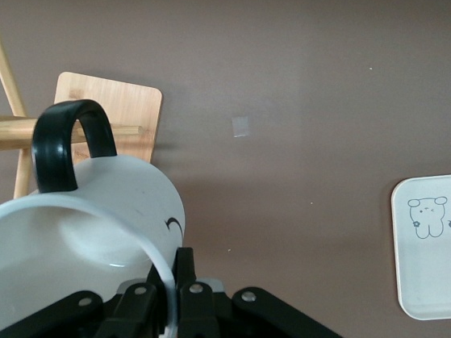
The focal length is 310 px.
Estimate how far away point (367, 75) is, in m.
0.479
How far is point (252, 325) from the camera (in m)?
0.102
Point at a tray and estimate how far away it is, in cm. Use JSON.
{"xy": [421, 200], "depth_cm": 48.0}
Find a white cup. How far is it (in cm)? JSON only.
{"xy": [98, 214], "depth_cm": 11.5}
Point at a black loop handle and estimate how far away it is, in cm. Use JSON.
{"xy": [53, 127], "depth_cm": 11.9}
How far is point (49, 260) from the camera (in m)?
0.172
